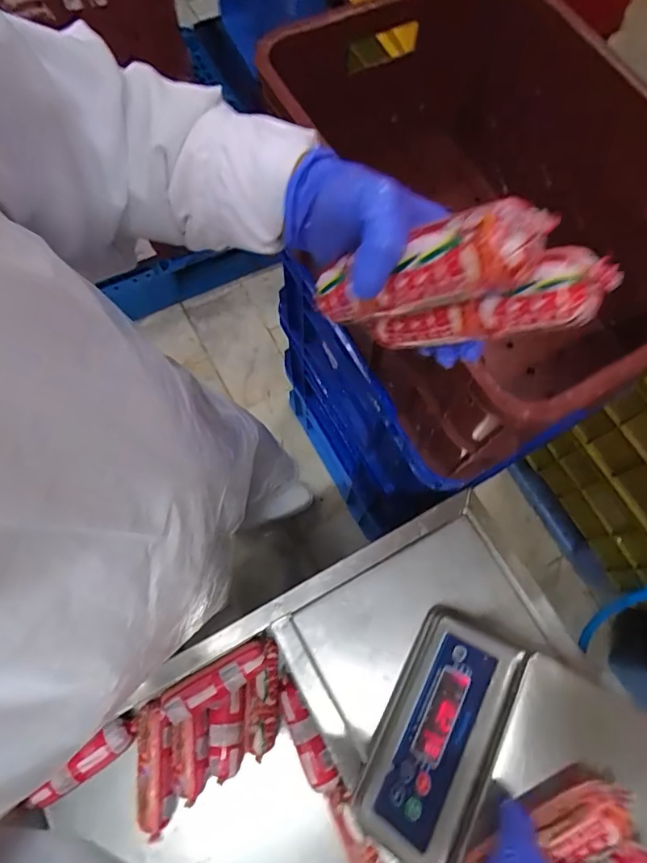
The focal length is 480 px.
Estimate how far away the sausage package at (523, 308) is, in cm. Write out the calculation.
Edges: (370, 325), (621, 283)
Actual span ~ 14.8 cm
Span in pixels = sqrt((621 - 370)**2 + (325 - 283)**2) = 254 px
Distance from the camera = focal length * actual span / span in pixels = 480 * 14.8 / 254 = 28.0 cm
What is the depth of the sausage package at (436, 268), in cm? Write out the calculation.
Edges: (315, 306), (560, 220)
Actual span ~ 14.1 cm
Span in pixels = sqrt((560 - 315)**2 + (306 - 220)**2) = 260 px
Distance from the camera = focal length * actual span / span in pixels = 480 * 14.1 / 260 = 26.0 cm
